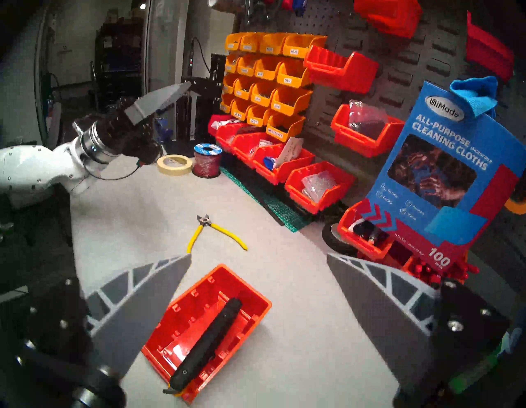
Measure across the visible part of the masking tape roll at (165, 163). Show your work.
Physical size ≈ 11.2 cm
Opposite edges: (157, 165), (192, 165)
Size in the image = 192 − 157 = 35 px
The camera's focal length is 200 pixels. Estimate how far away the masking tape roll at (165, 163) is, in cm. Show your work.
Distance from the camera = focal length × physical size ÷ size in the image = 200 × 11.2 ÷ 35 = 64.0 cm
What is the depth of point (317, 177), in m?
0.508
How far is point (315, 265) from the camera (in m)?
0.449
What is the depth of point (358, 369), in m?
0.274
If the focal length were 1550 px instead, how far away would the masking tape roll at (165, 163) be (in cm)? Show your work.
Distance from the camera = focal length × physical size ÷ size in the image = 1550 × 11.2 ÷ 35 = 496.0 cm
